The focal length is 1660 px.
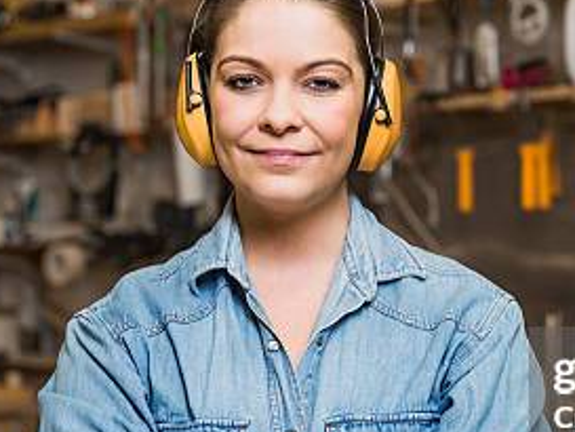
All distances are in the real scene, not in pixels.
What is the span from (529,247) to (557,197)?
159 millimetres

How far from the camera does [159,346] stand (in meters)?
1.75

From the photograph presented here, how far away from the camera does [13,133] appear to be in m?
5.76

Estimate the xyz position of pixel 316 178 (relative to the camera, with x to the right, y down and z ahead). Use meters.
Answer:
(0.03, -0.04, 1.71)

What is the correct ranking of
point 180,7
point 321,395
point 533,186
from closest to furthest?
1. point 321,395
2. point 533,186
3. point 180,7

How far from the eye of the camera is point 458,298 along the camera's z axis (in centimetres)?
174

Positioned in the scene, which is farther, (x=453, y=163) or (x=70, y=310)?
(x=70, y=310)

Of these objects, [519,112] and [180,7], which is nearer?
[519,112]

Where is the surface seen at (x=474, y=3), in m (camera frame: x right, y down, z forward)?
(0.50, -0.57, 4.41)

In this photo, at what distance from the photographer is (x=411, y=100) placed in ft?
14.5

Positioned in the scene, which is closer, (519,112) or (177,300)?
(177,300)

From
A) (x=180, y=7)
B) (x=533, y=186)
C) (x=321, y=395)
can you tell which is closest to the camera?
(x=321, y=395)

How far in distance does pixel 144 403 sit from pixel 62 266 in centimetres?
383

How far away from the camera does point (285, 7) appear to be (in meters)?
1.73

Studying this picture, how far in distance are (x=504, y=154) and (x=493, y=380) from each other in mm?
2725

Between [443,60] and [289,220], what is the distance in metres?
2.61

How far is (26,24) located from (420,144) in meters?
1.67

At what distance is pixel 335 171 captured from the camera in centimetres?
173

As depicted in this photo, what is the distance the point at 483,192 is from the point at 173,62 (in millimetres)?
1184

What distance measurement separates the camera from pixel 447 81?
169 inches

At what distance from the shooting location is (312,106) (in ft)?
5.59

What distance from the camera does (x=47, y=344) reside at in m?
5.88

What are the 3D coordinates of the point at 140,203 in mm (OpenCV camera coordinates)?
(-483, -41, 5515)
